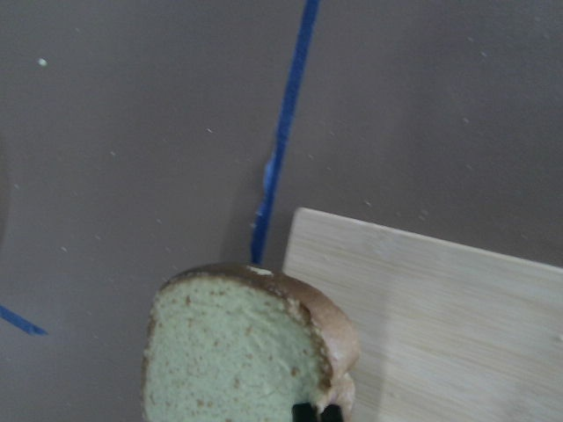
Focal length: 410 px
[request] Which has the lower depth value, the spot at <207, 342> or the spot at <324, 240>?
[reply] The spot at <207, 342>
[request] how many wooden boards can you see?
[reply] Just one.
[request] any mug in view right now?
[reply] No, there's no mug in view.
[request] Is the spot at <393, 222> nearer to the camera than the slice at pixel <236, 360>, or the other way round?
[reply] The slice at pixel <236, 360>
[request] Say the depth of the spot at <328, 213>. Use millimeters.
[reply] About 228mm
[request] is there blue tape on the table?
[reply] Yes, there are strips of blue tape on the table surface.
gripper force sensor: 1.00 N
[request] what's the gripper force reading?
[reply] The gripper force reads 1.00 N.
